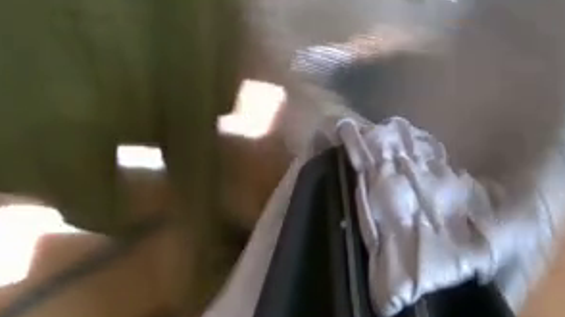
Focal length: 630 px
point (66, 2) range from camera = 0.491 m
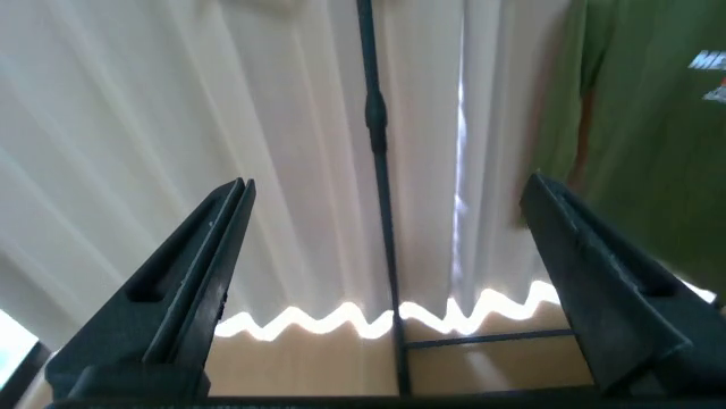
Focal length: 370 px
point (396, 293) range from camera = 0.852 m
